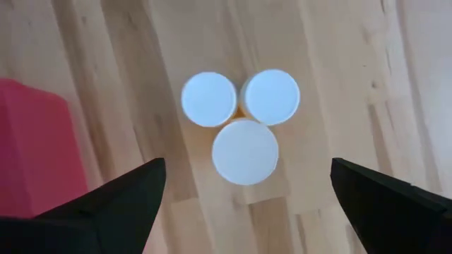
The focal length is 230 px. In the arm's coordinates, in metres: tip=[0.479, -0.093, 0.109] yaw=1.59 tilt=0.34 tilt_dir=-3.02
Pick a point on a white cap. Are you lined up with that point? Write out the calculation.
White cap: at (245, 144)
Spot straight below the gripper: (247, 153)
Error right in the picture ≈ -0.002 m
Error up in the picture ≈ 0.006 m
Picture right, in the arm's axes = (cos(yaw), sin(yaw)) = (cos(1.59), sin(1.59)) = (-0.019, 1.000)
Picture up, in the arm's axes = (-sin(yaw), cos(yaw)) = (-1.000, -0.019)
Move = error right × picture right + error up × picture up = -0.002 × (-0.019, 1.000) + 0.006 × (-1.000, -0.019) = (-0.006, -0.002) m
Target = tip + move = (0.479, -0.093) + (-0.006, -0.002) = (0.473, -0.095) m
Distance to move = √((-0.006)² + (-0.002)²) = 0.006 m
Lined up (within 0.02 m)? 0.006 < 0.02, so yes
